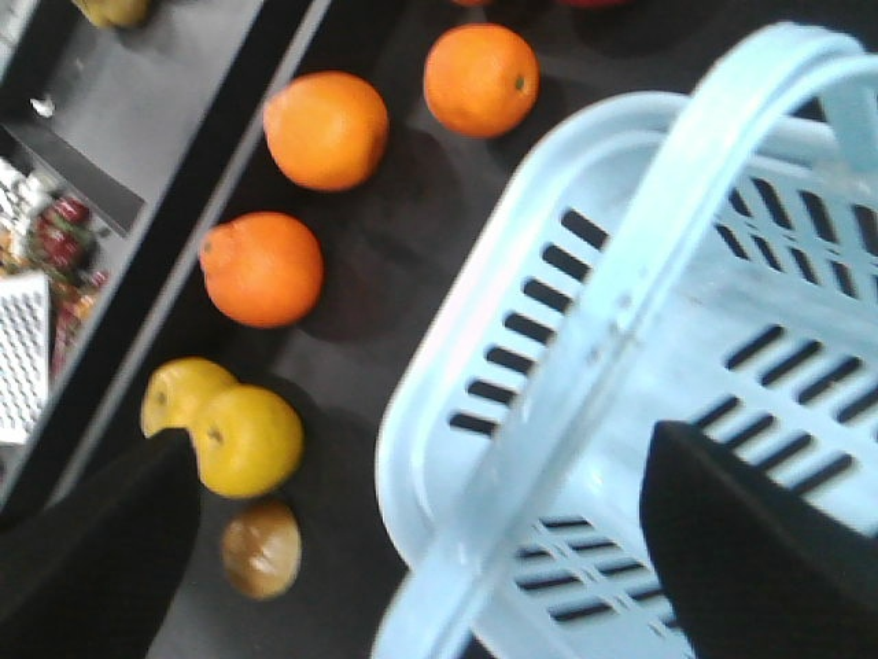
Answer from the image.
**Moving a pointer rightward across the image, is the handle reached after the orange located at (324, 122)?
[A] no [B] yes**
B

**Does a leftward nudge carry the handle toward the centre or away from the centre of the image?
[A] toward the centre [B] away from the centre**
A

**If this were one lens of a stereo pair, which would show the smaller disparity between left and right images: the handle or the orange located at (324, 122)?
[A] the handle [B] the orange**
B

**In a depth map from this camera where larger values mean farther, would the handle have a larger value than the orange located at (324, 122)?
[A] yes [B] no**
B

